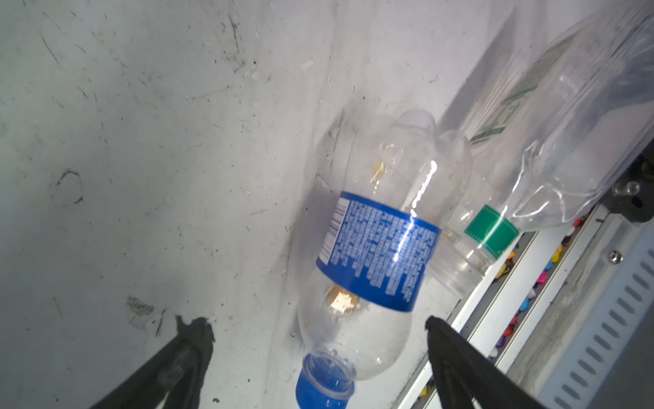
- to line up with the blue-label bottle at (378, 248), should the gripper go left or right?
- Right
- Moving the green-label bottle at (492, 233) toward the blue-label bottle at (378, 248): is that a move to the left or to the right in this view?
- Left
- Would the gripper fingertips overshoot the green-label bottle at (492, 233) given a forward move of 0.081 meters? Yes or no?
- Yes
